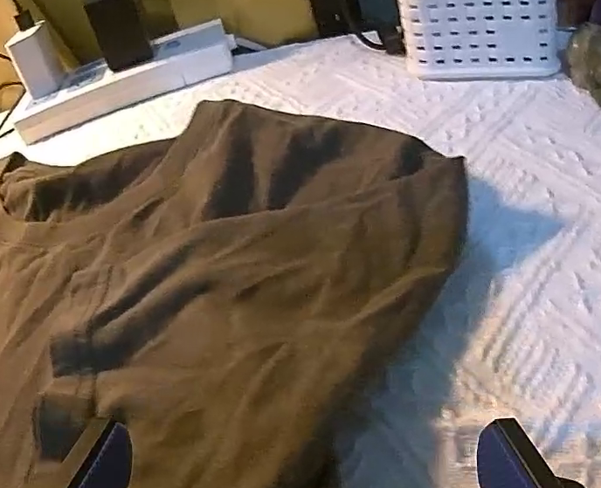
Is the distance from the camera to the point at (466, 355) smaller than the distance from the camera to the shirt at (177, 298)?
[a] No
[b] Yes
[b]
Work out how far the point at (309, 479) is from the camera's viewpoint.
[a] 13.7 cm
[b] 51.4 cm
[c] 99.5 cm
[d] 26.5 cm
[a]
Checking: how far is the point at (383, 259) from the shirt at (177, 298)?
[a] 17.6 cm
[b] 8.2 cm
[b]
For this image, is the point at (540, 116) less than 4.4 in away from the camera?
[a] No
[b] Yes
[a]
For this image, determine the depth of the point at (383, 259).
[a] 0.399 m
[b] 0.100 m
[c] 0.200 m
[c]
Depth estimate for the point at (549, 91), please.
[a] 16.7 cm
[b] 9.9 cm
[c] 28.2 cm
[c]
